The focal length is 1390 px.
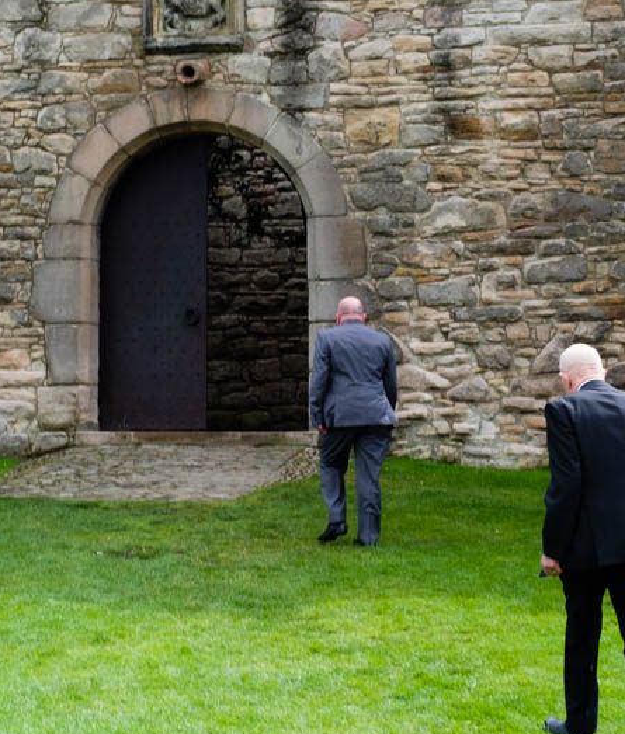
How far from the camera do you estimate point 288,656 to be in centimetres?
583

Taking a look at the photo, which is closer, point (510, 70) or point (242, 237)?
point (510, 70)

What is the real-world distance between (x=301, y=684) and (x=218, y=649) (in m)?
0.63

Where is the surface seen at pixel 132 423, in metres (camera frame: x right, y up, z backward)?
(-1.61, -0.50, -12.43)

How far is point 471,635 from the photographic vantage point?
20.0 ft

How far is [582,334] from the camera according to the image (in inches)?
443

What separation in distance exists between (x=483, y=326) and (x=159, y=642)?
591cm

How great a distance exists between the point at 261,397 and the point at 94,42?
15.6 ft

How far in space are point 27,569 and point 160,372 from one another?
4964 mm

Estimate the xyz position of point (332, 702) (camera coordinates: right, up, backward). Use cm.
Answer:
(7, -125, -520)

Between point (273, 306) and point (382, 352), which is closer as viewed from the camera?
point (382, 352)

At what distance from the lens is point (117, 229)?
12.4 metres

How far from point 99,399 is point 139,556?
453cm

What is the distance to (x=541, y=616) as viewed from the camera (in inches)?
252

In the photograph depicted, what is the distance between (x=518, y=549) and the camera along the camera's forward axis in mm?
8062

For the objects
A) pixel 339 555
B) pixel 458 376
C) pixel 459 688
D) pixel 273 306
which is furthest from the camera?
pixel 273 306

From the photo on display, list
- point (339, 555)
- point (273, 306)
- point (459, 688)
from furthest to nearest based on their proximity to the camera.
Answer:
1. point (273, 306)
2. point (339, 555)
3. point (459, 688)

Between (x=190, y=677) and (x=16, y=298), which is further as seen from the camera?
(x=16, y=298)

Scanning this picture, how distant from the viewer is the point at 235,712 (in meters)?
5.06

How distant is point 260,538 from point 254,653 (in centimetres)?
261

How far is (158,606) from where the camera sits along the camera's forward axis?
6.72 m

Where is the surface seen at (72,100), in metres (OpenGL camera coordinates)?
(-2.08, 2.31, -11.97)

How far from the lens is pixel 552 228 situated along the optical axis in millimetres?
11362
